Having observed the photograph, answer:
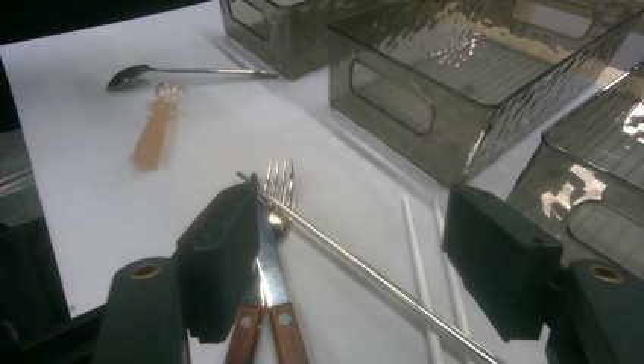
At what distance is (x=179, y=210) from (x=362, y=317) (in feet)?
0.48

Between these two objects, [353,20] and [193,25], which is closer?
[353,20]

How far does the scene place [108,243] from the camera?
21.7 cm

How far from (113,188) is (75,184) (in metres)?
0.03

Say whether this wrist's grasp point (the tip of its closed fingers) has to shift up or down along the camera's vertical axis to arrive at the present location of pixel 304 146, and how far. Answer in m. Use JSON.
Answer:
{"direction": "up", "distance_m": 0.037}

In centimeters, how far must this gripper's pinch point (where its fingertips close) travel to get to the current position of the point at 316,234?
11.0

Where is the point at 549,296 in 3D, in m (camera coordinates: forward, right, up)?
(0.067, 0.047, -0.024)

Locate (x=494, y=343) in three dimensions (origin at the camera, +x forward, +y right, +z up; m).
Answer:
(0.175, 0.092, -0.086)

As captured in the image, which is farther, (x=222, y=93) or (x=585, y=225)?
(x=222, y=93)

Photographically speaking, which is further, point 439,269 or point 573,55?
point 573,55

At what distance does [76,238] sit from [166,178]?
7.0 cm

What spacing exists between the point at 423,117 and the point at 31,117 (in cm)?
35.3

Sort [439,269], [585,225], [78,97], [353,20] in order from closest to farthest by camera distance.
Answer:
[585,225], [439,269], [353,20], [78,97]

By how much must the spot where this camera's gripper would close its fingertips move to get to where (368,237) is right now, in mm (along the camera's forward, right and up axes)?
(109, 22, -30)

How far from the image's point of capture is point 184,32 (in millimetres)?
430

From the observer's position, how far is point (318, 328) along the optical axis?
18.1 centimetres

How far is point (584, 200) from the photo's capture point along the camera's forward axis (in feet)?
0.55

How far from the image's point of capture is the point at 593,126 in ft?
0.83

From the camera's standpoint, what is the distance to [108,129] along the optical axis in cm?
29.6

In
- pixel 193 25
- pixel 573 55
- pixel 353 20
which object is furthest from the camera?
pixel 193 25

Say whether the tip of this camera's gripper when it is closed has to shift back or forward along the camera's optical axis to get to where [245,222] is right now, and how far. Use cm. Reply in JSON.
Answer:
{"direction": "back", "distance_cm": 2.7}

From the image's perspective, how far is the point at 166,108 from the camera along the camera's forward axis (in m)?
0.31

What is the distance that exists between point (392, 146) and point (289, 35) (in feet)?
0.49

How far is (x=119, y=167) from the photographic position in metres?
0.26

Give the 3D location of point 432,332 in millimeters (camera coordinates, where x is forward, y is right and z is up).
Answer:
(178, 60, -82)

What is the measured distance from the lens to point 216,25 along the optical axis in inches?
17.52

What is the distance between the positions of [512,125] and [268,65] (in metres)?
0.26
